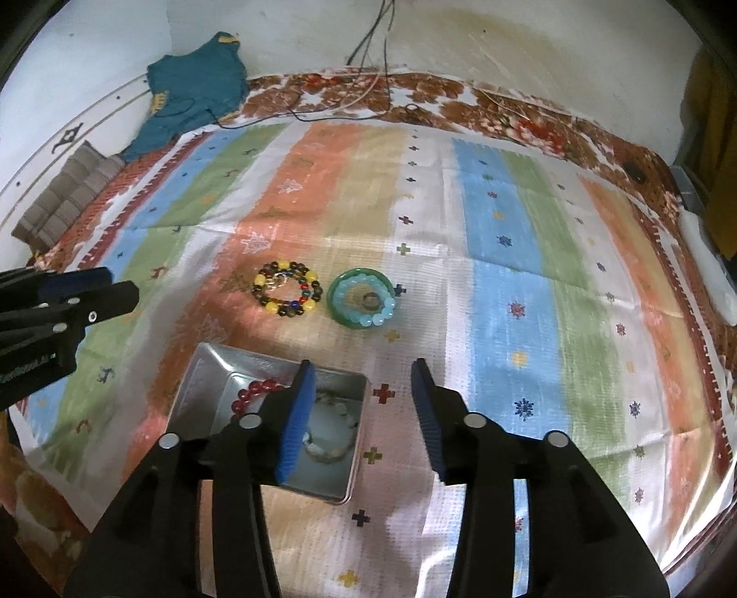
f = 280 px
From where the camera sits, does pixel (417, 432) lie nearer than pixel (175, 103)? yes
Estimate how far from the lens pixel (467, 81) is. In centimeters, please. 65.3 cm
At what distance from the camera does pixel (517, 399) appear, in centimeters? 23.5 cm
